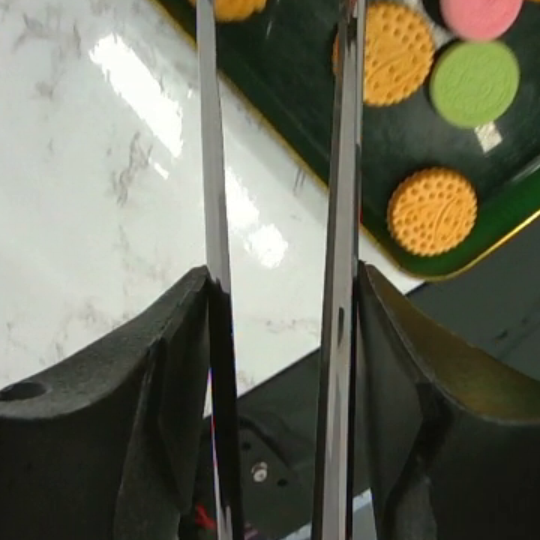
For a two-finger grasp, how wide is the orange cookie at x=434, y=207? 48 millimetres.
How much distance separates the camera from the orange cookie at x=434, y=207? 310 millimetres.
